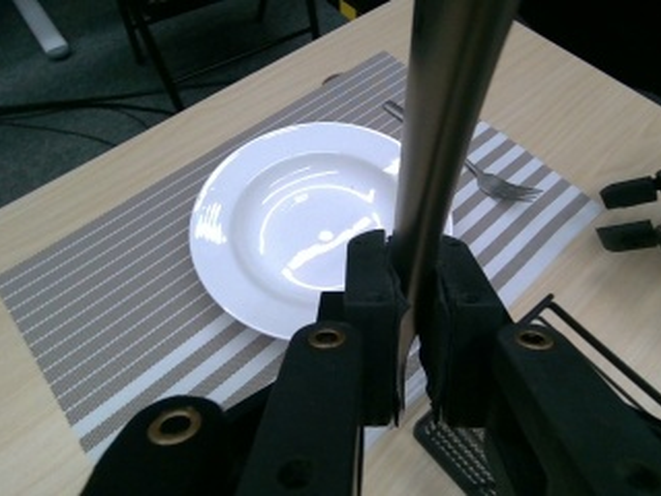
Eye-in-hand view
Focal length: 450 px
Q1. I'm wondering how far the spot at pixel [58, 410] is from the knife at pixel [441, 125]. A rough figure will do.
A1. About 368 mm

Q2. In three-dimensional space, how far apart are the spot at pixel [155, 174] and the spot at pixel [139, 104]? A rough figure will do.
A2. About 1088 mm

Q3. How far from the camera would you say the knife at pixel [441, 125] is? A rough figure will do.
A3. About 59 mm

Q4. the spot at pixel [360, 280] further from lens than the spot at pixel [139, 104]
A4. Nope

